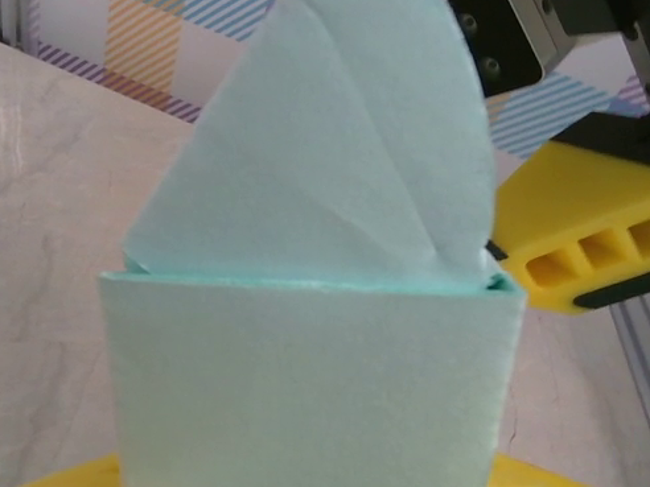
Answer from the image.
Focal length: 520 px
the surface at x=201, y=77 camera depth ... 23.4 in.
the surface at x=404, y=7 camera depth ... 2.1 in.
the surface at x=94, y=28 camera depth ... 23.4 in.
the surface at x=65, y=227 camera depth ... 14.0 in.
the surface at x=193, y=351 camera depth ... 1.9 in.
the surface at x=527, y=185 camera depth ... 5.9 in.
